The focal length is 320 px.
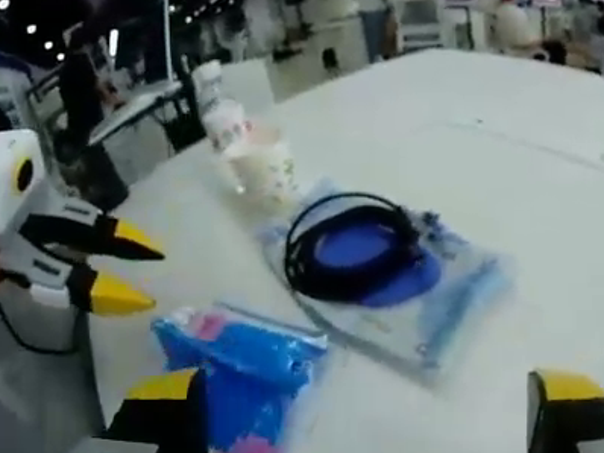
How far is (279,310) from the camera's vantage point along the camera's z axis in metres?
0.256

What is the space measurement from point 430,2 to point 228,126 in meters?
2.789

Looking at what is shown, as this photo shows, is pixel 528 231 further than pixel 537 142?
No

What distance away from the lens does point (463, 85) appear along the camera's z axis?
0.581m

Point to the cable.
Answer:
(357, 250)

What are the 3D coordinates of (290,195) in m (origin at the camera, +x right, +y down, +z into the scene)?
(-0.013, -0.036, 0.369)

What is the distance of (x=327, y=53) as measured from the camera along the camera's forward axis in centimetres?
465.3

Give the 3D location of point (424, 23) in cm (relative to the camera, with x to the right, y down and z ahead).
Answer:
(99.8, -184.0, 232.0)

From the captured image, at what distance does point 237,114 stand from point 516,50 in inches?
93.65

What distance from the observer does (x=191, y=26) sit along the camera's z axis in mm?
4479

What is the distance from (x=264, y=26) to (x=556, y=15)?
14.747 feet

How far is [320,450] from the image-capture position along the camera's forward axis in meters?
0.158

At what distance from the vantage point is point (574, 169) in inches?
10.78

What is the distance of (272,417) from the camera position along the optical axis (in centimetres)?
16.5

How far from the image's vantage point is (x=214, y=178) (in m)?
0.511

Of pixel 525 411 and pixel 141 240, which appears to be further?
pixel 141 240

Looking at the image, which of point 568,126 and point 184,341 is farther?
point 568,126

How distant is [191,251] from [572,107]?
2.164 ft
